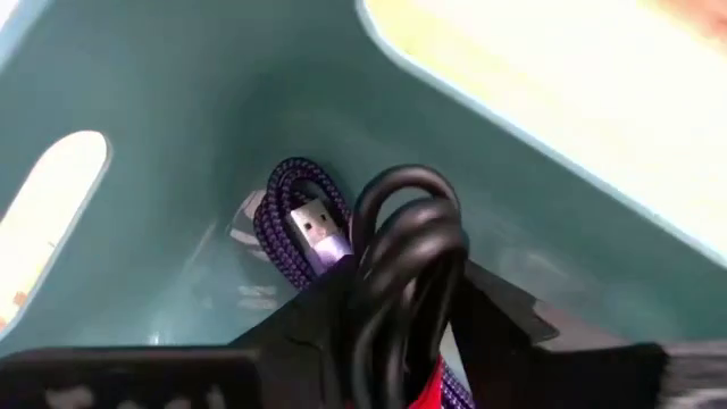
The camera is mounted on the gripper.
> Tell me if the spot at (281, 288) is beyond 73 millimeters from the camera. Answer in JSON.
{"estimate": true}
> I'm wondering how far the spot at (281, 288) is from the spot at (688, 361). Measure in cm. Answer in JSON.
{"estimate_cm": 11.6}
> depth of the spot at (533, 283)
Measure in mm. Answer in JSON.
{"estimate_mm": 135}
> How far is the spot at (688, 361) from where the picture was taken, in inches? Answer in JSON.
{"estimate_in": 1.3}
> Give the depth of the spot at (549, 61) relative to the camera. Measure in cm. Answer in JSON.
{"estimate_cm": 13.2}
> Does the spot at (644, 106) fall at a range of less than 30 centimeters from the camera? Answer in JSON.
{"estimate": true}
